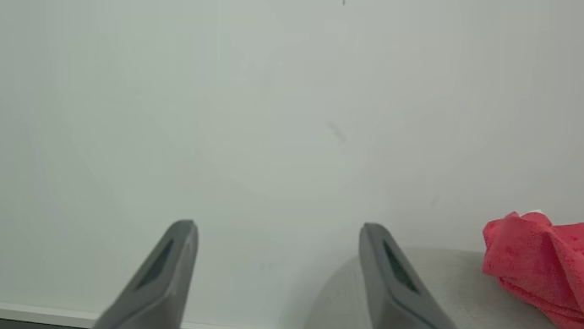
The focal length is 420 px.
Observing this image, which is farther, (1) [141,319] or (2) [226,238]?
(2) [226,238]

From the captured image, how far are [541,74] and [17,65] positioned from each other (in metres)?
0.68

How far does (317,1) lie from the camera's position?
1.698 ft

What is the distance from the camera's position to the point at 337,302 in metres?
0.43

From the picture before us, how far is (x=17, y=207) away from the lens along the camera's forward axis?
608 millimetres

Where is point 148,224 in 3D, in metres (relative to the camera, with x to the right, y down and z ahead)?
(-0.221, 0.091, 0.619)

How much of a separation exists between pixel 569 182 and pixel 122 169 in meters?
0.65

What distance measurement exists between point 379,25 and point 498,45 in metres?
0.15

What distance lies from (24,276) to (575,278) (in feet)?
2.46

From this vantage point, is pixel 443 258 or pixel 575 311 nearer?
pixel 575 311

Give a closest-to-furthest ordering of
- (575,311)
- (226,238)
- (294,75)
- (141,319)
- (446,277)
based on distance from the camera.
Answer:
(141,319) → (575,311) → (446,277) → (294,75) → (226,238)

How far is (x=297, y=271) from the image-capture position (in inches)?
25.61

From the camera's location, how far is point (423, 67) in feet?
1.78

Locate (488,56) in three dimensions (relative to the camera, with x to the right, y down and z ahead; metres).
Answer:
(0.247, -0.136, 0.538)

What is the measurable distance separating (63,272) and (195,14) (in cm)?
45.9

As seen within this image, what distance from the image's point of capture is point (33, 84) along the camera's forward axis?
0.55 metres

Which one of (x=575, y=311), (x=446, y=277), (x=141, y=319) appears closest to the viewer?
(x=141, y=319)

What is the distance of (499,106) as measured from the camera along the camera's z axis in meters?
0.56

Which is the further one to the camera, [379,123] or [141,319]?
[379,123]

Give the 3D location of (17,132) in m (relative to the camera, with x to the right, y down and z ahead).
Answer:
(-0.385, -0.046, 0.568)

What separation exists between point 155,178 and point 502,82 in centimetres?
48.9

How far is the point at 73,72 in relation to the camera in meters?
0.54

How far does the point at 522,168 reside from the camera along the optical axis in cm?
59.1
